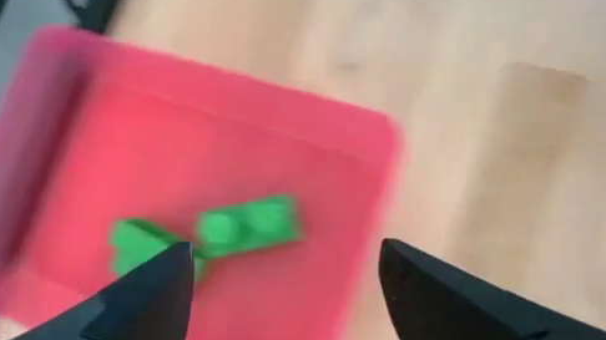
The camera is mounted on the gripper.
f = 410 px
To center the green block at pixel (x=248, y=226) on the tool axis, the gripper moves 12 mm left and 55 mm down.
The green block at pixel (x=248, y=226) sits 151 mm from the gripper's fingertips.
